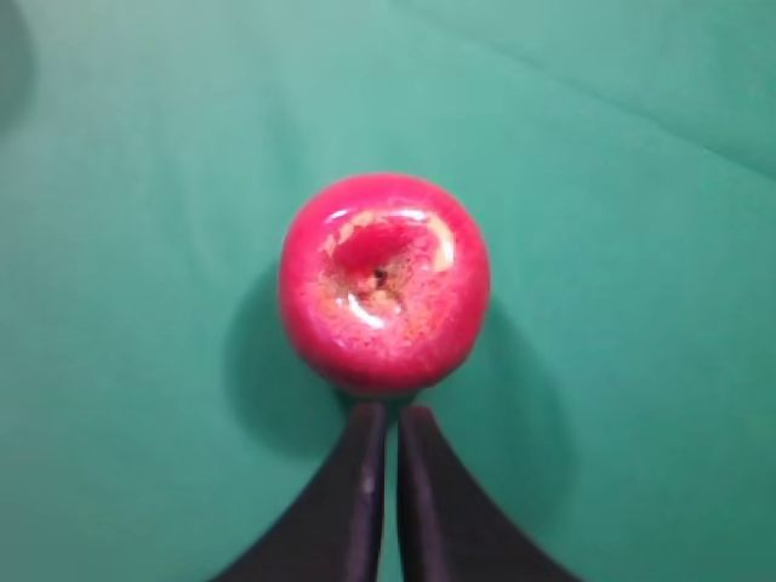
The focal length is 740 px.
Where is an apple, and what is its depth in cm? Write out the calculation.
Position in the image: (383, 285)
Edge pixels: (384, 173), (384, 395)
Apparent span = 395 - 173 = 222 px
True span ≈ 6.1 cm
Depth = focal length * true span / apparent span = 740 * 6.1 / 222 = 20.3 cm
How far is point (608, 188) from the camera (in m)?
0.283
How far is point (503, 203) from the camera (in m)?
0.277
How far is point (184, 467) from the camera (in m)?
0.244
